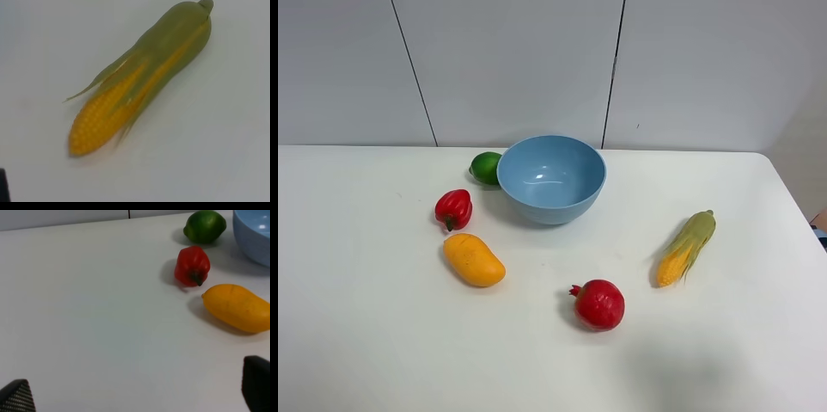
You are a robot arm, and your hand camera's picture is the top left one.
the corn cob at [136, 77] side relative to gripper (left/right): left
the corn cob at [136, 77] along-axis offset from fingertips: 0.282 m
